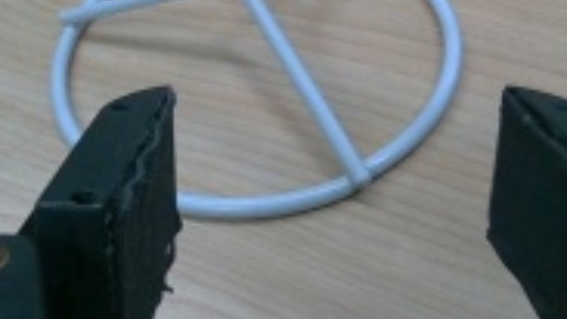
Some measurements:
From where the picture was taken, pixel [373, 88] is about 21.2 cm away.
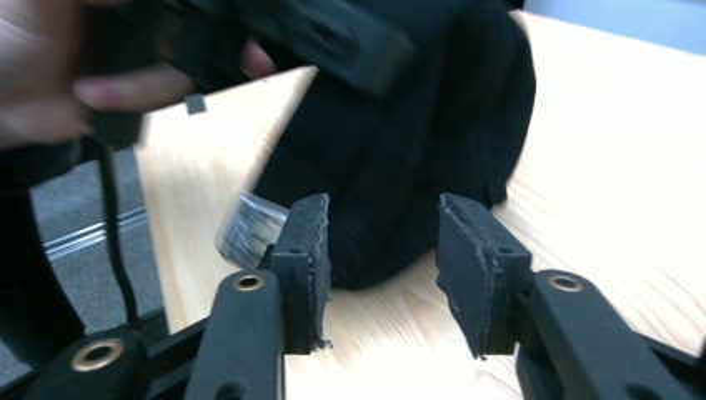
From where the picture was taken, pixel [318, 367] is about 18.6 cm away.
